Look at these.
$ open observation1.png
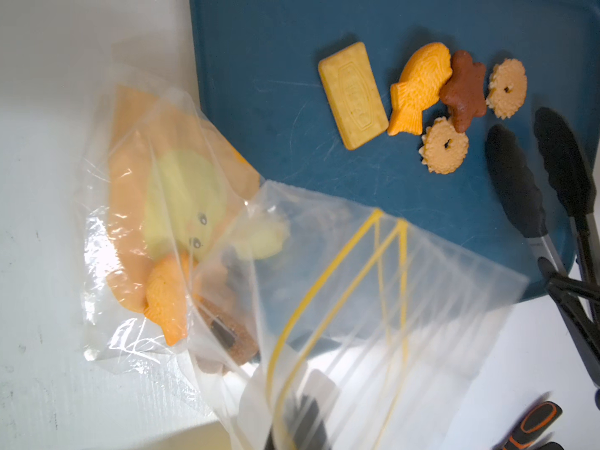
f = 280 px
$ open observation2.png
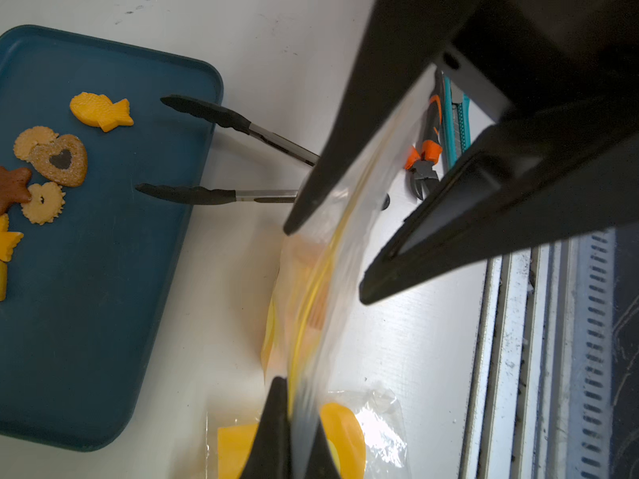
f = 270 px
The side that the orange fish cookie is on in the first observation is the left.
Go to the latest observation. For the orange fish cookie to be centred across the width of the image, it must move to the right.
